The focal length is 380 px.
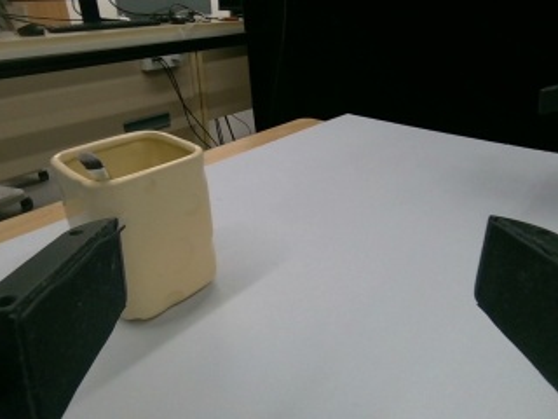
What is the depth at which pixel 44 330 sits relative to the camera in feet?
0.20

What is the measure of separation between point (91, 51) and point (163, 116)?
589mm

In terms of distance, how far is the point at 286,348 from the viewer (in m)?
0.24

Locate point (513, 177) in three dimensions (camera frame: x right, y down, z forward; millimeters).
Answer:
(276, -38, 458)

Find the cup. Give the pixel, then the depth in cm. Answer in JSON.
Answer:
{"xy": [142, 217], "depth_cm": 22.4}

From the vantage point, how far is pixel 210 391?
214 mm

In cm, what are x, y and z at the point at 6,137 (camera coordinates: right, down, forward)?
(-90.0, -23.9, 119.2)

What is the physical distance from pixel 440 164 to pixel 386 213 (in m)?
0.16

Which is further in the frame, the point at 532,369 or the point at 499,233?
the point at 532,369

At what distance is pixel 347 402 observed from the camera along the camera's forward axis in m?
0.21

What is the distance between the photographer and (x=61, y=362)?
65 mm

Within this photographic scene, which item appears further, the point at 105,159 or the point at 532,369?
the point at 105,159

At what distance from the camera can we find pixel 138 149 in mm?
286

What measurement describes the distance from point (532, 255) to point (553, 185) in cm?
44.2

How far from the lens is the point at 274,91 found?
1550 millimetres

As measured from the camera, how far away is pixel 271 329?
0.26m

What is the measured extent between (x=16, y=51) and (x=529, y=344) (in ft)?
4.68

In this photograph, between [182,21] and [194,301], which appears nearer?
[194,301]
